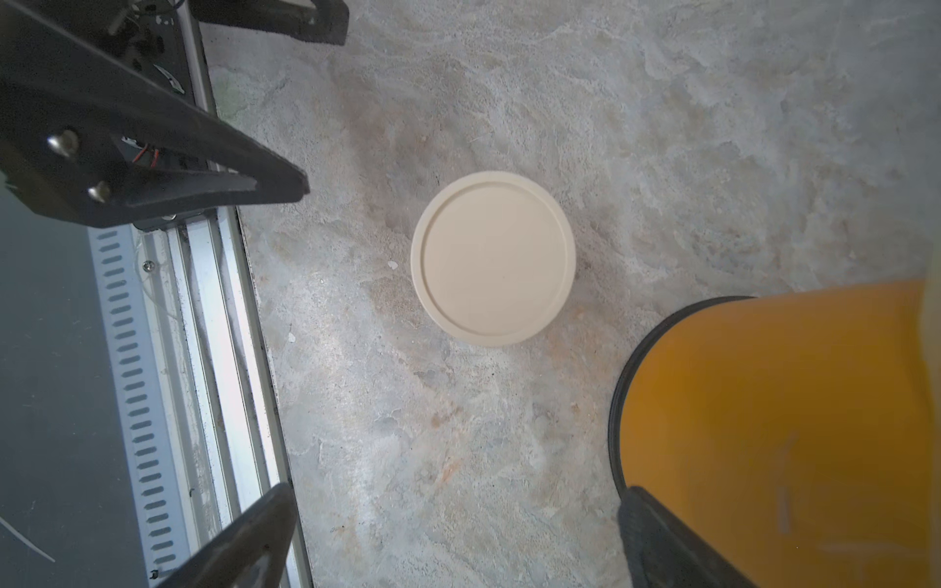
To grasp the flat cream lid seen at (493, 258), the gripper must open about 3 inches.
